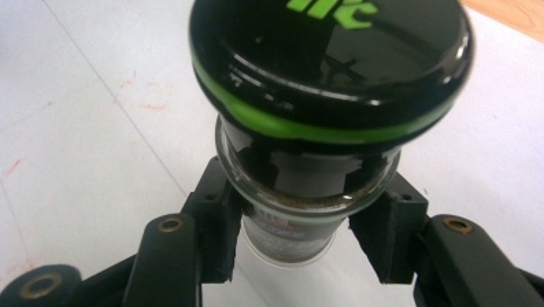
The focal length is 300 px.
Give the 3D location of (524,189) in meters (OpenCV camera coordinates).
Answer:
(0.155, 0.022, 0.183)

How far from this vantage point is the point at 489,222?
0.568ft

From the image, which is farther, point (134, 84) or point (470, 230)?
point (134, 84)

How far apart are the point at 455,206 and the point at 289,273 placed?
108 mm

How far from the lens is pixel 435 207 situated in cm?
17.9

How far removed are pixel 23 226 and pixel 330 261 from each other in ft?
0.61

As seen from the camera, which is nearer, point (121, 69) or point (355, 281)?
point (355, 281)

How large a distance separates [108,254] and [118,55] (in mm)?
173

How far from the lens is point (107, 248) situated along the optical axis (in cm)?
17.1

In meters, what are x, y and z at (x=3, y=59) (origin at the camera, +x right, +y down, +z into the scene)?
(-0.237, -0.083, 0.259)

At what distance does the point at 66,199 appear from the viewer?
18.8 centimetres

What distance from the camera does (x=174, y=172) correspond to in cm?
19.6

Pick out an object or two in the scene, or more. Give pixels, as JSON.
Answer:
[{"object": "black lid", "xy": [330, 58]}, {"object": "glass jar", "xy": [300, 199]}]

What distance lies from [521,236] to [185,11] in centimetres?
31.4

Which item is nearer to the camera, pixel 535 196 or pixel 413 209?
pixel 413 209

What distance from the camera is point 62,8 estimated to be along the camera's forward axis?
0.971 feet

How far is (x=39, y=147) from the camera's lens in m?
0.21

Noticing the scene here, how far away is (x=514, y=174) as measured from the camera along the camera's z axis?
18.9 cm
